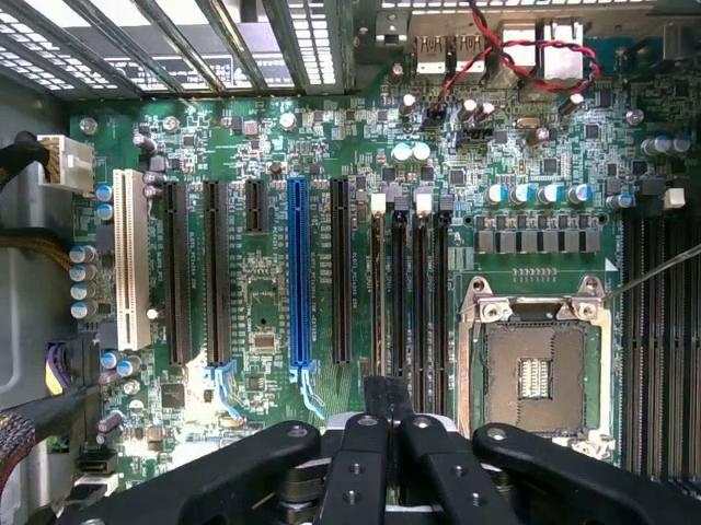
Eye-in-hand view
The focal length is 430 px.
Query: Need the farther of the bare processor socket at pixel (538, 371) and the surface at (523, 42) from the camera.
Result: the bare processor socket at pixel (538, 371)
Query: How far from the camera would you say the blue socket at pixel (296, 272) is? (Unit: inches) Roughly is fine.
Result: 8 in
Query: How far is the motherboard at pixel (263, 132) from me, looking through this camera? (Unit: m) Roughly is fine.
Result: 0.21 m
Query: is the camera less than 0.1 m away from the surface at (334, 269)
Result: no
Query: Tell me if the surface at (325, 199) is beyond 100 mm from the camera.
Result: yes
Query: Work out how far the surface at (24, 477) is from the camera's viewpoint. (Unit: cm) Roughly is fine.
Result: 20 cm
